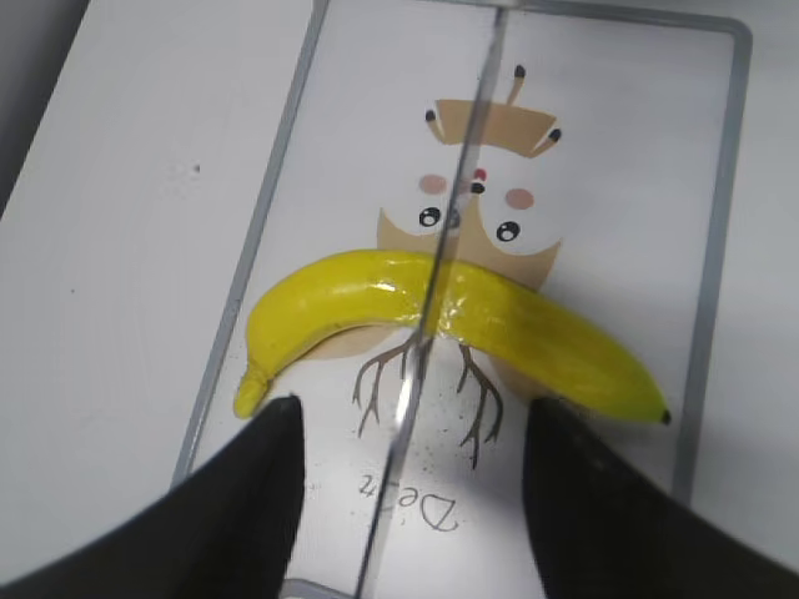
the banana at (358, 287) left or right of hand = Left.
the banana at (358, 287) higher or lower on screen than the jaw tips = Higher.
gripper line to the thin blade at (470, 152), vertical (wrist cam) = Up: 1in.
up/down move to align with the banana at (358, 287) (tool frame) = Down: 1in.
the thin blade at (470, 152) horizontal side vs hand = Right.
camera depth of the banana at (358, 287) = 10in.
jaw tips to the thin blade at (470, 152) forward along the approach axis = 8in.
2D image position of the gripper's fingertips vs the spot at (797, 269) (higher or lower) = Lower.
